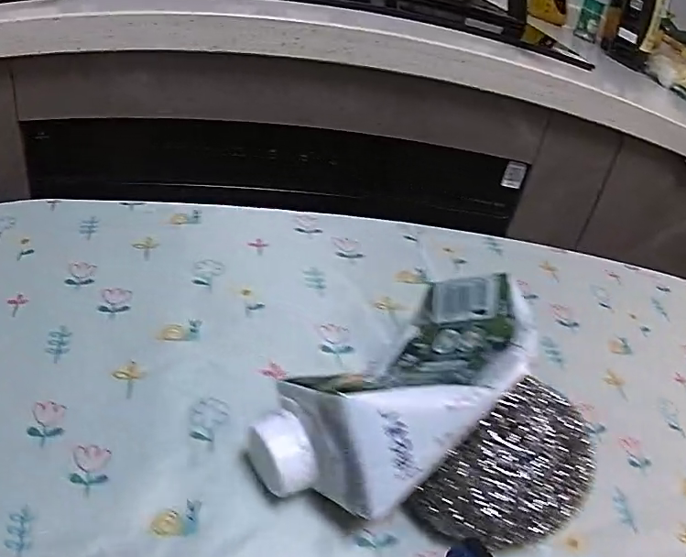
how far is the point at [2, 425] from the steel wool scourer located at [510, 476] in real life
A) 10.7 centimeters B) 5.8 centimeters C) 19.9 centimeters
C)
Depth of the steel wool scourer located at [510, 476] from the viewer?
A) 61.5 centimeters B) 41.1 centimeters C) 27.4 centimeters D) 18.3 centimeters
D)
The point at [2, 425] is it farther from camera than the point at [472, 19]?
A) No B) Yes
A)
